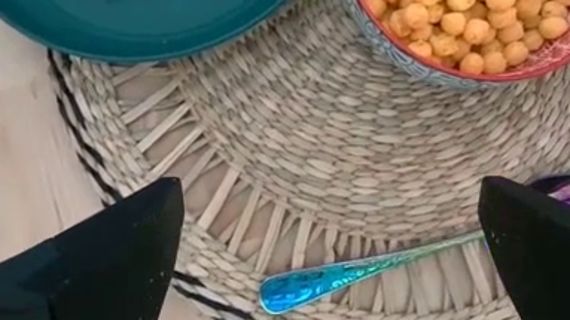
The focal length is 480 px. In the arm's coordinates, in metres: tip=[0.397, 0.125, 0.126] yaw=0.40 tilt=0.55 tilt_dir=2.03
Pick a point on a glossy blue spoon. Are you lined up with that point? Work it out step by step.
Glossy blue spoon: pixel (444, 246)
Spot straight below the gripper: (322, 199)
Offset right in the picture ≈ 0.057 m
Offset up in the picture ≈ -0.021 m
Picture right, in the arm's axes = (cos(yaw), sin(yaw)) = (cos(0.40), sin(0.40)) = (0.921, 0.389)
Picture up, in the arm's axes = (-sin(yaw), cos(yaw)) = (-0.389, 0.921)
Move = offset right · picture right + offset up · picture up = 0.057 · (0.921, 0.389) + (-0.021) · (-0.389, 0.921) = (0.061, 0.003) m
Target = tip + move = (0.397, 0.125) + (0.061, 0.003) = (0.458, 0.128) m
Distance to move = √(0.061² + 0.003²) = 0.061 m
Lined up (within 0.02 m)? 0.061 ≥ 0.02, so no
